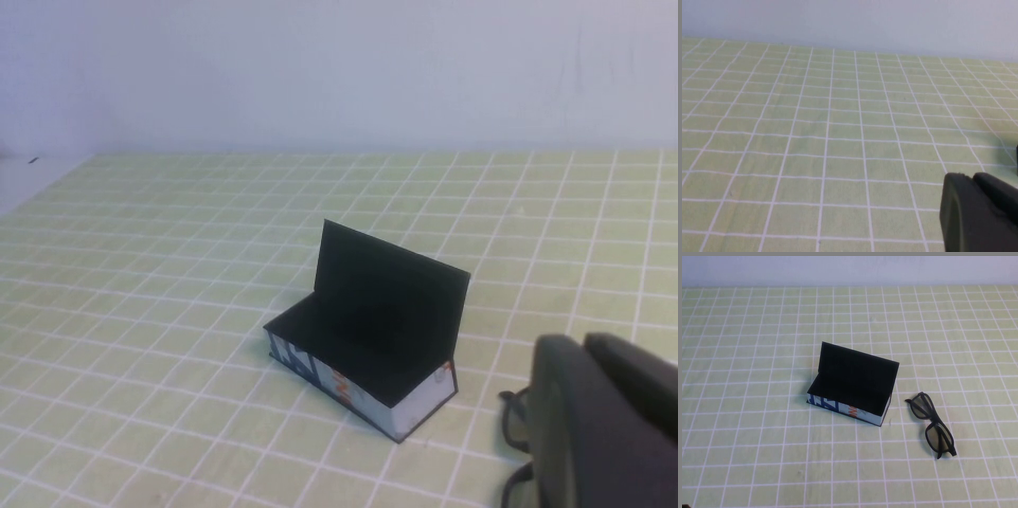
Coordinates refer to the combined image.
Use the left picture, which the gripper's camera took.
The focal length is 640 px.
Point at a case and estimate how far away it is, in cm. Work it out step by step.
Location: (371, 328)
Edges: (337, 400), (419, 255)
Size in the image = sqrt((419 - 337)^2 + (400 - 255)^2) = 167 px
Actual size: about 13.8 cm
Depth = focal length * actual size / size in the image = 640 * 13.8 / 167 = 52.9 cm
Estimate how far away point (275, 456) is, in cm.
50.8
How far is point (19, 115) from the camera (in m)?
1.254
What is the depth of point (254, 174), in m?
1.013
